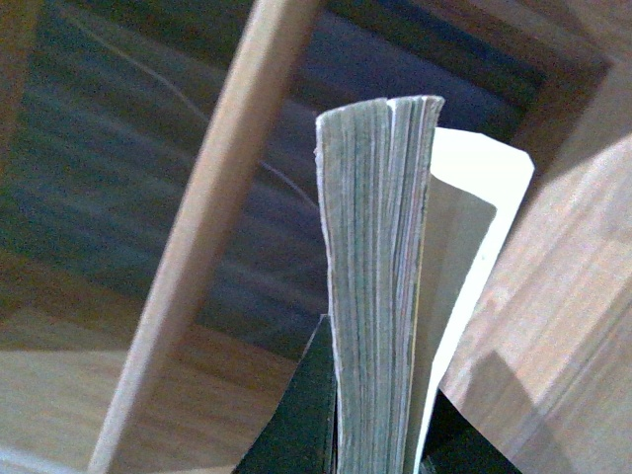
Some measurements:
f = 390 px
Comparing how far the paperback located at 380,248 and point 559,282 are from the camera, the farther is point 559,282.
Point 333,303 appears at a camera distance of 2.6 in.
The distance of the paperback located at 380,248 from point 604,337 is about 13.9 in.
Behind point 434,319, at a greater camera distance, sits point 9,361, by 13.6 in.
